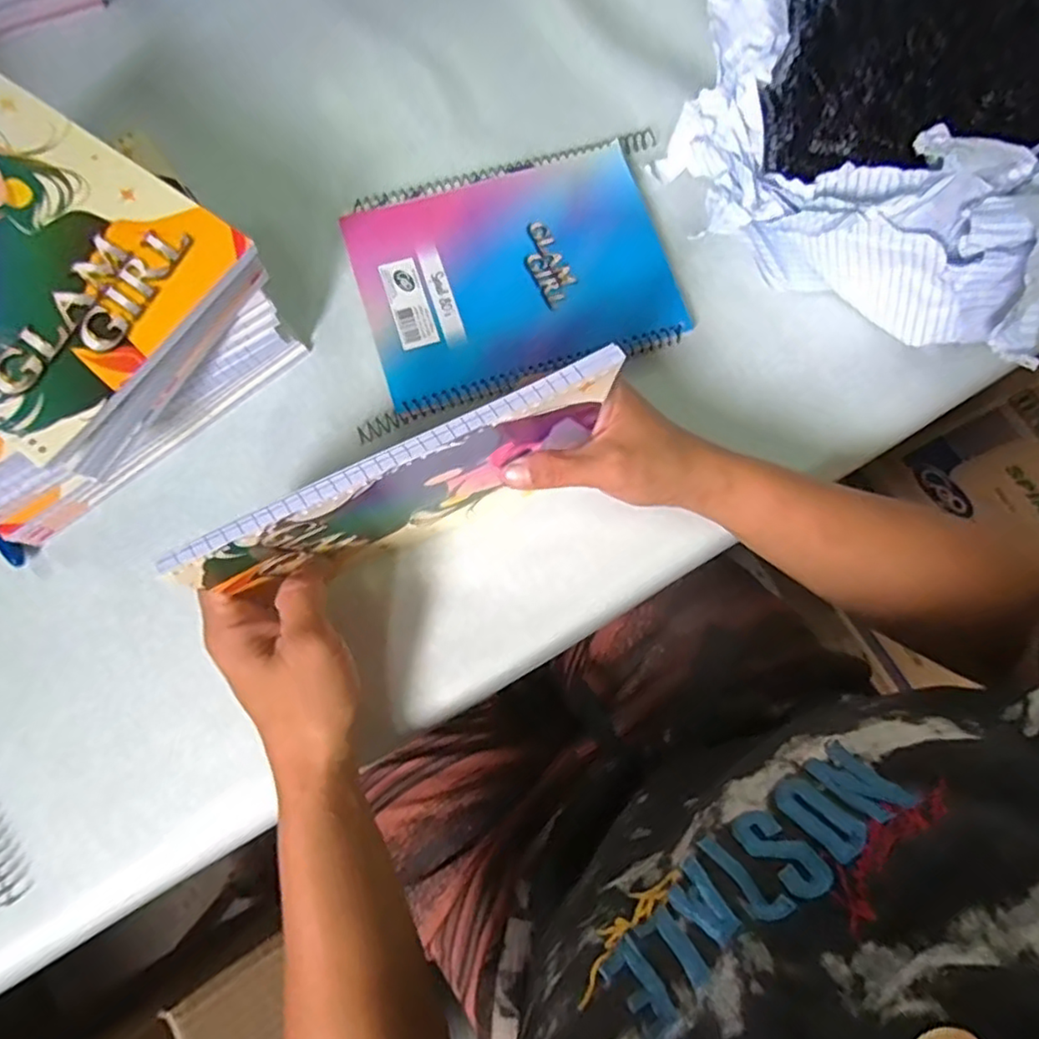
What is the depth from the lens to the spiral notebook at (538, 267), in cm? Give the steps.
Opposite edges: (369, 325), (659, 235)
Actual size across the line of sight: about 19.9 cm
Size in pixels = sqrt((659 - 369)^2 + (325 - 235)^2) = 304 px
Focal length: about 650 px
Distance = focal length * actual size / size in pixels = 650 * 19.9 / 304 = 42.5 cm
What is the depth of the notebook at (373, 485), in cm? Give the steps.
Opposite edges: (163, 573), (625, 360)
Actual size across the line of sight: about 24.4 cm
Size in pixels = sqrt((625 - 163)^2 + (573 - 360)^2) = 509 px
Distance = focal length * actual size / size in pixels = 650 * 24.4 / 509 = 31.2 cm
